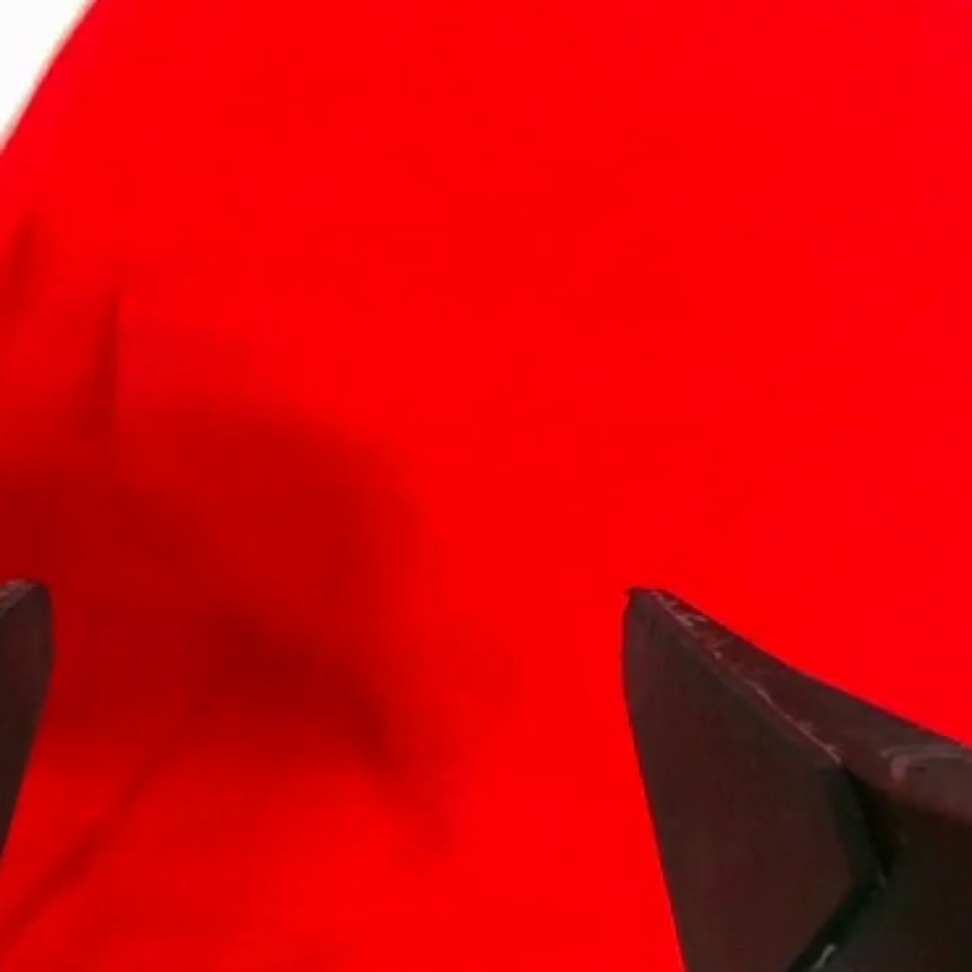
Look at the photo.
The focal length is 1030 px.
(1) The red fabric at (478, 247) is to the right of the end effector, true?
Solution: yep
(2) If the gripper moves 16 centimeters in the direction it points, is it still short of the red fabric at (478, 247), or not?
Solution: nope
